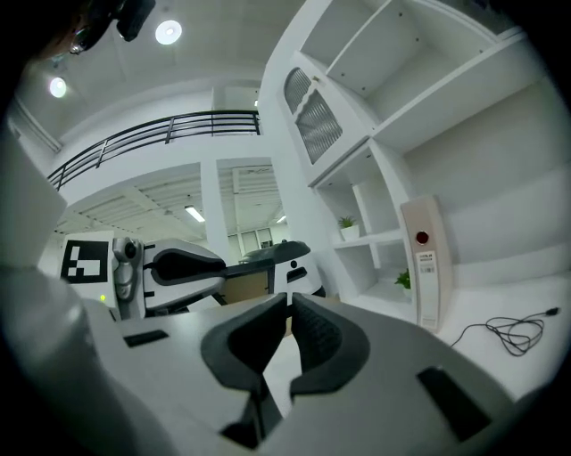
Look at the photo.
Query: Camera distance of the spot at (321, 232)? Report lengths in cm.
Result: The spot at (321, 232) sits about 110.3 centimetres away.
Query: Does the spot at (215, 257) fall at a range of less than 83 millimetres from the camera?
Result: No
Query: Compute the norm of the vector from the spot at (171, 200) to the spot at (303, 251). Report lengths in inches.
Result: It's about 122.0 inches.
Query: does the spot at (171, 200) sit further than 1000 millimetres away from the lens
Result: Yes
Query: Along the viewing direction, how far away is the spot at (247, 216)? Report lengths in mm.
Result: Close to 4061 millimetres.
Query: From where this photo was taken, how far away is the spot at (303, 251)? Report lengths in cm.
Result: It's about 100.9 centimetres away.
